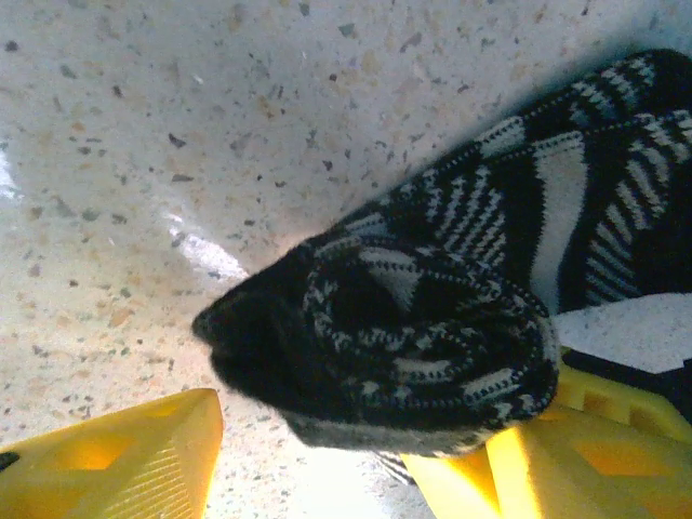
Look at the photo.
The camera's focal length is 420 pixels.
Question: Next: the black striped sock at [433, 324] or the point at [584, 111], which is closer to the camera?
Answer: The black striped sock at [433, 324]

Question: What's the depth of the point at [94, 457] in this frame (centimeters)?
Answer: Around 7.1 cm

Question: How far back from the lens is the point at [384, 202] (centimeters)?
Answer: Around 10.0 cm

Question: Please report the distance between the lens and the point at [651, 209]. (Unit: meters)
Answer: Around 0.113 m

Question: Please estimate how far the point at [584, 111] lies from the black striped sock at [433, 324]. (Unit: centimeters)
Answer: Around 6.6 cm

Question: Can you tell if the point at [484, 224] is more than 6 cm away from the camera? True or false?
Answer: True

